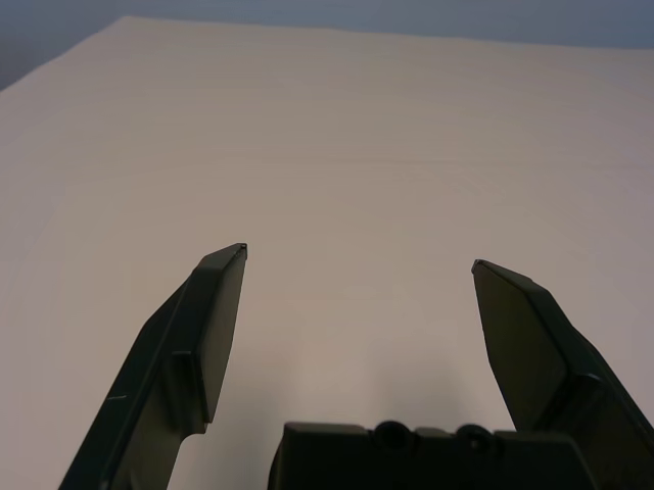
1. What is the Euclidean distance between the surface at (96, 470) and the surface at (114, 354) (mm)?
150 mm
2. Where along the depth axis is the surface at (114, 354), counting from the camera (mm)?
189 mm
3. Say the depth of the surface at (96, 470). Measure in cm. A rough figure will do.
6 cm
